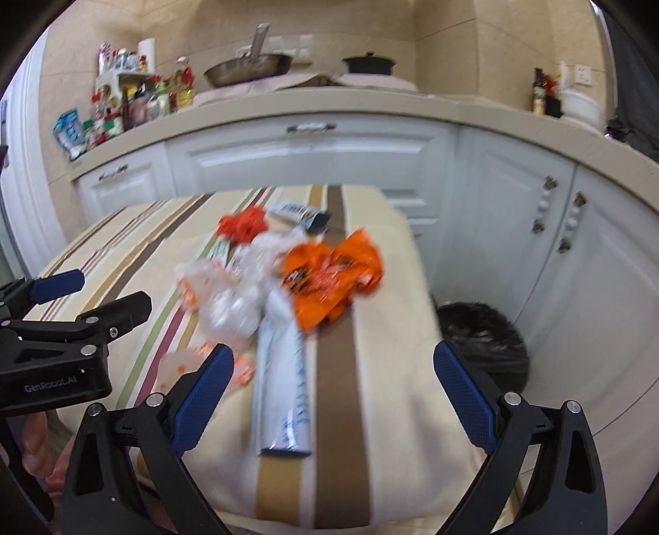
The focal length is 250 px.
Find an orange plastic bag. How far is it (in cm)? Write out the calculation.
Position in the image: (323, 277)
Edge pixels: (321, 242), (344, 308)
Span in pixels = √((344 − 321)² + (308 − 242)²) = 70 px
True span ≈ 5.9 cm
Distance = focal length × true span / span in pixels = 250 × 5.9 / 70 = 21.1 cm
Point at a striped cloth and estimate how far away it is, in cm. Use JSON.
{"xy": [394, 454], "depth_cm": 11.5}
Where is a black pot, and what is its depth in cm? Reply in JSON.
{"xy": [369, 63], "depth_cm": 62.0}
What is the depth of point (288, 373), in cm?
13.6
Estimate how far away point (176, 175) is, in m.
0.555
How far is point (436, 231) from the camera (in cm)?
77.3
